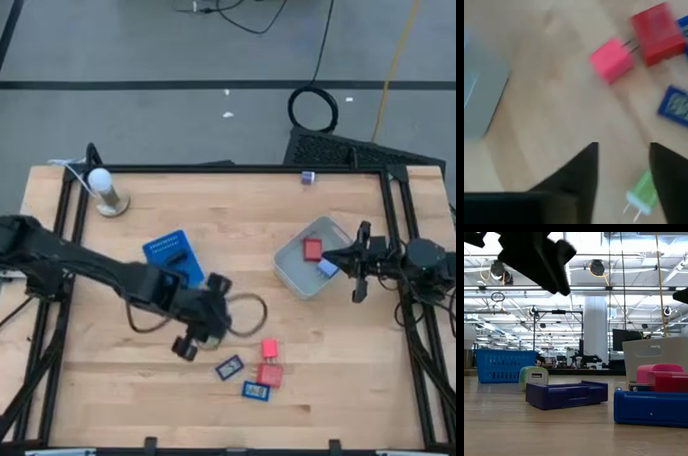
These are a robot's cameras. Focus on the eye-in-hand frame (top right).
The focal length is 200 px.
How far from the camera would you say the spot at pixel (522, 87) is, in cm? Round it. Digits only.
29
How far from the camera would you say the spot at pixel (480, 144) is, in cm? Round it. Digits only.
30
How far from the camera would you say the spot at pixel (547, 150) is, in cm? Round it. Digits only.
26
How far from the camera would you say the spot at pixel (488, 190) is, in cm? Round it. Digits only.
28
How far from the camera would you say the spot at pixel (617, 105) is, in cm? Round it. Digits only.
24
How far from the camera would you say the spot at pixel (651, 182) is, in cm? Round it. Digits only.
18
